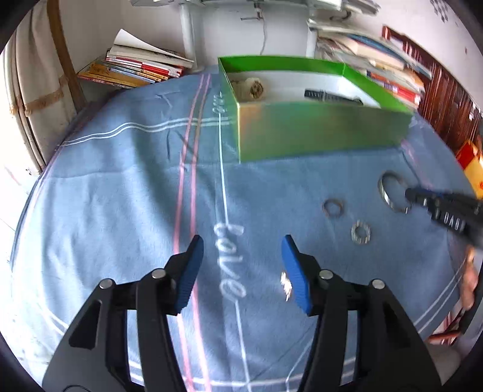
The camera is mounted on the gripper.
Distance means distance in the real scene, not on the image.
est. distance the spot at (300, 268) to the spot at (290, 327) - 3 inches.
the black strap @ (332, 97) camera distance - 11 inches.
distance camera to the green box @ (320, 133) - 7 inches.
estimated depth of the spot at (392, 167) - 8 inches.
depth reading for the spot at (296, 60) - 11 inches.
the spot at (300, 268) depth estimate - 3 inches.
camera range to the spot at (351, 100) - 10 inches.
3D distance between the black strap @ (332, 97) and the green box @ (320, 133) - 6 inches.
